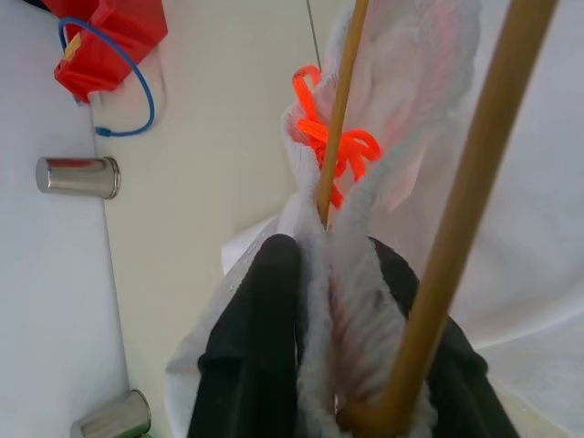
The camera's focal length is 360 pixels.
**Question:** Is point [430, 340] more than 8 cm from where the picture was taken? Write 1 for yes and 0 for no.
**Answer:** 0

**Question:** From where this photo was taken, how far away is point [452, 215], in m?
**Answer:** Around 0.059 m

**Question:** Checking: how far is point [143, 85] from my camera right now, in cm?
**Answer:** Around 38.5 cm

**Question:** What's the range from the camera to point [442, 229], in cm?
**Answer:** Around 6.1 cm

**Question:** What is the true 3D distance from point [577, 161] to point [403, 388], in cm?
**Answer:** Around 18.5 cm

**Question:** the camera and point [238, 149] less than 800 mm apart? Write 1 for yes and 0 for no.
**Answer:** 1

